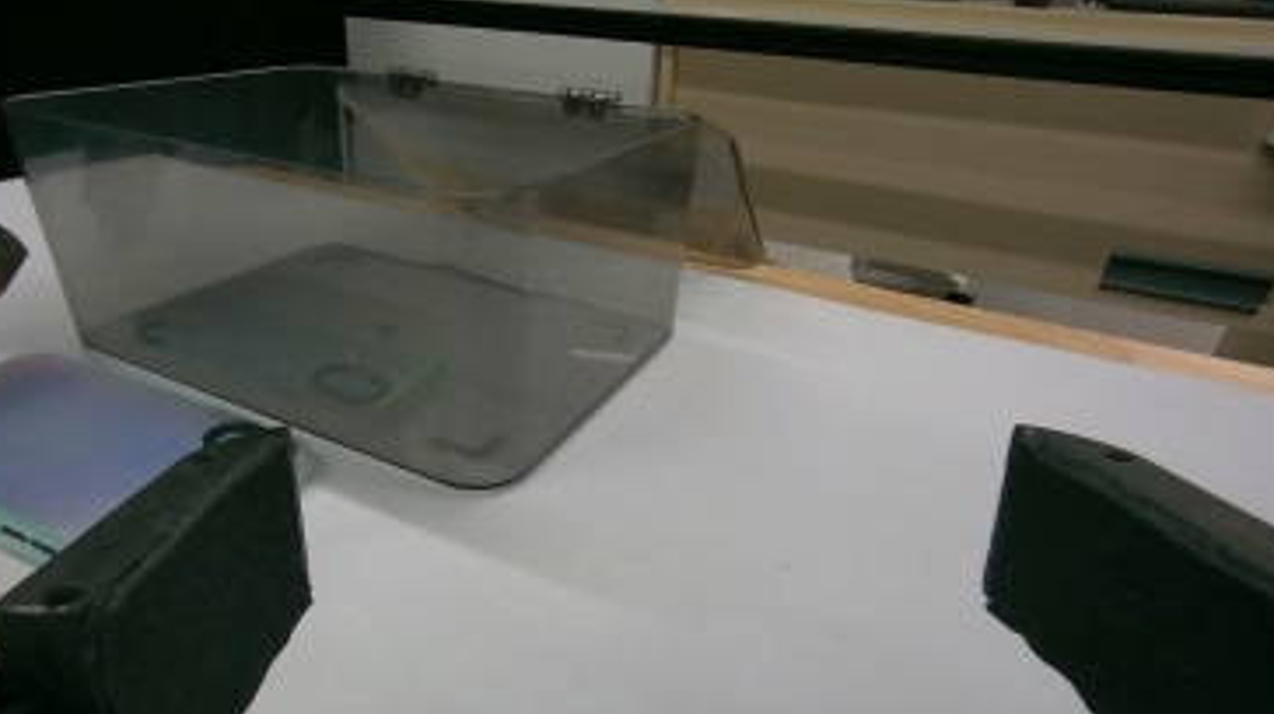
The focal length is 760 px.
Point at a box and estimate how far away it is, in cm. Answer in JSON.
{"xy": [372, 250], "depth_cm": 21.8}
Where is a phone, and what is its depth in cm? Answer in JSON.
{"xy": [15, 453], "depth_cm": 25.6}
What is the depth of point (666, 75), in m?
1.402
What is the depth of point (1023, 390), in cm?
32.8
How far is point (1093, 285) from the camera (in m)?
1.247
